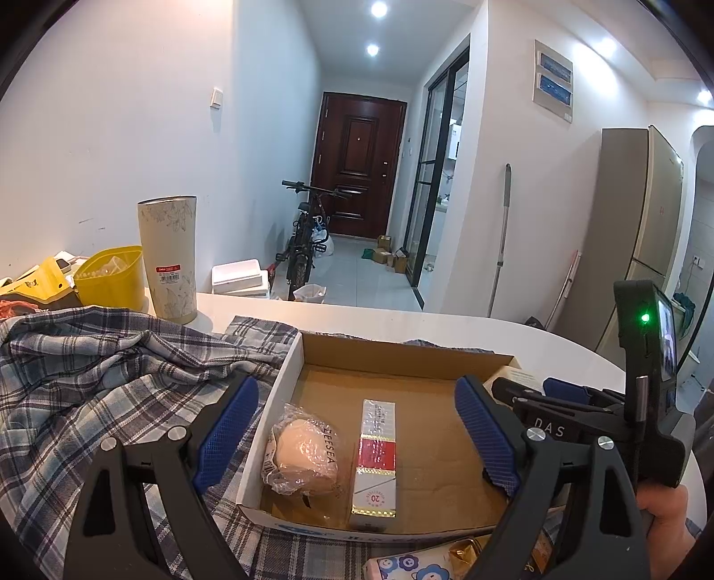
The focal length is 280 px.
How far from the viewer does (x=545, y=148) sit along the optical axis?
1111mm

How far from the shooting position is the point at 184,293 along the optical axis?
309 mm

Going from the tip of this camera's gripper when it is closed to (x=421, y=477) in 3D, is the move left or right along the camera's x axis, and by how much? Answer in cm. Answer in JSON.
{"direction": "right", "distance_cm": 5.1}

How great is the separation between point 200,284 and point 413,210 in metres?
2.354

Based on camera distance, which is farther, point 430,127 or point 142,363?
point 430,127

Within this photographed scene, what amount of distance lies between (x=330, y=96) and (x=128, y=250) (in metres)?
4.012

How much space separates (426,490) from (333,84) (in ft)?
14.335

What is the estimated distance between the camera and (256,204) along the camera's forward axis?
5.806 feet

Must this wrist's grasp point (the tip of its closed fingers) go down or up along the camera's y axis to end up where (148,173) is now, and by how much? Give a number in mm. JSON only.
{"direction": "up", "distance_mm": 448}

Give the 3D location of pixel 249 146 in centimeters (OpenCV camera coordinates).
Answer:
(-65.1, -93.9, 138.0)

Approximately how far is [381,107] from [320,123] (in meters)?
0.924

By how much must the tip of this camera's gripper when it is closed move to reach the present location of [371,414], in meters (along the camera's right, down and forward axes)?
(0.010, 0.041, 0.042)

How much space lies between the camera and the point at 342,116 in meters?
3.288

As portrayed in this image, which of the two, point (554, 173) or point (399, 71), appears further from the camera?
point (399, 71)

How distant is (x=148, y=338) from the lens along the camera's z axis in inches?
8.38

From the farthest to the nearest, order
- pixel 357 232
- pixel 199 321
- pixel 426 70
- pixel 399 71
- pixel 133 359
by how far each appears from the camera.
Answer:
pixel 357 232, pixel 399 71, pixel 426 70, pixel 199 321, pixel 133 359

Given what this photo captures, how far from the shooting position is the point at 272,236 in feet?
7.645

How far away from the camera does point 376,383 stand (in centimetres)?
27.1

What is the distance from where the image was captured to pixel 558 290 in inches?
58.27

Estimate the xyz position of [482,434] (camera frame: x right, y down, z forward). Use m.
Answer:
(0.046, 0.049, 0.085)

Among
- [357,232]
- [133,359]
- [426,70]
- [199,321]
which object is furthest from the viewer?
[357,232]

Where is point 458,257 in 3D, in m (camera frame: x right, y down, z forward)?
(0.551, -0.238, 1.404)

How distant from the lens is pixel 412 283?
263.8 centimetres

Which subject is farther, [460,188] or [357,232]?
[357,232]

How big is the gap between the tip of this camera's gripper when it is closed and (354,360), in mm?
151

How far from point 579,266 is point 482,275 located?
78.5 cm

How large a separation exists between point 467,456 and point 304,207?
7.595 ft
